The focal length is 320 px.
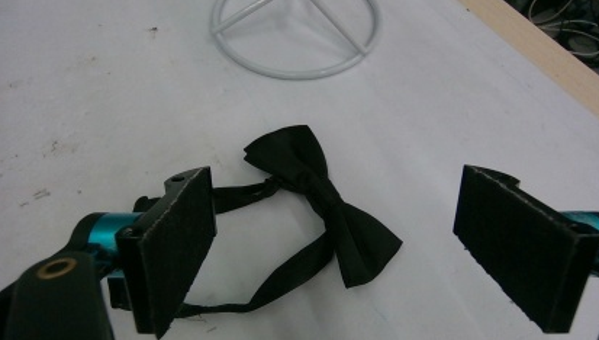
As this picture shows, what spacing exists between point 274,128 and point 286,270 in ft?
0.302

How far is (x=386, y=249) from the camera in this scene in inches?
6.33

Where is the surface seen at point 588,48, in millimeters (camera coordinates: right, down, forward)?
(1078, -453, 1165)

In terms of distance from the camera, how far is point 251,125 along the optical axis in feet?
0.679

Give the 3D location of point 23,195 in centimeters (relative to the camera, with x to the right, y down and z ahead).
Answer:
(-15.9, 1.5, 18.2)

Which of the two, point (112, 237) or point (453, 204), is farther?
point (453, 204)

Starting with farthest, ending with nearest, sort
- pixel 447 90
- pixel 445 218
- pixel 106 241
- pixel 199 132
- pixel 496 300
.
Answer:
pixel 447 90, pixel 199 132, pixel 445 218, pixel 496 300, pixel 106 241

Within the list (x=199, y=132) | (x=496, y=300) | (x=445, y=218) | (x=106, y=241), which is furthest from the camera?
(x=199, y=132)

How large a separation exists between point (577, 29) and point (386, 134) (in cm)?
152.5

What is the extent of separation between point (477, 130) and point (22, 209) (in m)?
0.281

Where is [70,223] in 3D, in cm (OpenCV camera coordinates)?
(-12.7, 2.9, 17.4)

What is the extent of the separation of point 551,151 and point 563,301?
0.178 meters

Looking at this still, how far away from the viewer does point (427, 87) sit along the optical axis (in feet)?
0.739

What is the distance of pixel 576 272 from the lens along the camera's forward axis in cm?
6.3

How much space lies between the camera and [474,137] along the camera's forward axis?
20.6 centimetres

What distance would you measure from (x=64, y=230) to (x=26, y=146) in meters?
0.068

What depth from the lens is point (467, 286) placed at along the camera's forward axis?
0.532 ft

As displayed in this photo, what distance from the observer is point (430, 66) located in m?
0.235

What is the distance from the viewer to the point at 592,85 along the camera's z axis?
25.4cm

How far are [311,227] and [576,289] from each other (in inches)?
4.82

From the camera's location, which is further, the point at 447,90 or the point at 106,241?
the point at 447,90

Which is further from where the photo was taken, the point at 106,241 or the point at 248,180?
the point at 248,180

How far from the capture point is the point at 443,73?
0.762 ft
